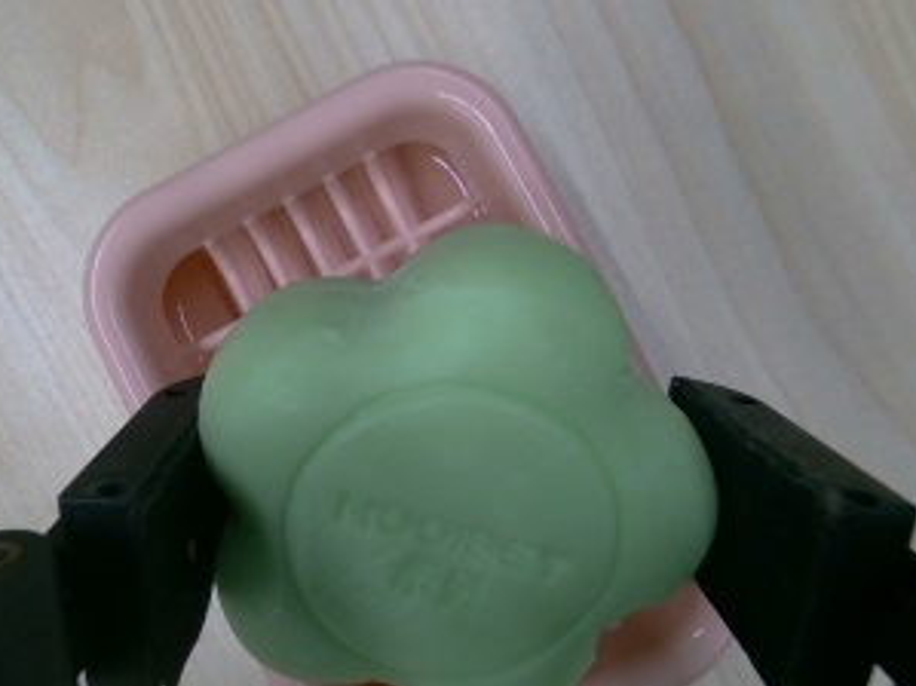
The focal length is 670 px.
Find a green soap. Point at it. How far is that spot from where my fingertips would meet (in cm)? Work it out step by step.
Where the fingertips would meet: at (434, 405), depth ~ 11.2 cm
Green soap: at (461, 467), depth ~ 6.8 cm
Ahead = object depth - fingertip depth = 6.8 - 11.2 = -4.4 cm
Right of the fingertips ~ -0.1 cm
Down from the fingertips ~ 0.4 cm
Distance = sqrt(ahead**2 + right**2 + down**2) = sqrt((-4.4)**2 + (-0.1)**2 + 0.4**2) = 4.4 cm
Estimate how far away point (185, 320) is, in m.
0.130
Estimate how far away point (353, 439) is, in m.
0.069
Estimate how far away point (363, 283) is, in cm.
7.7
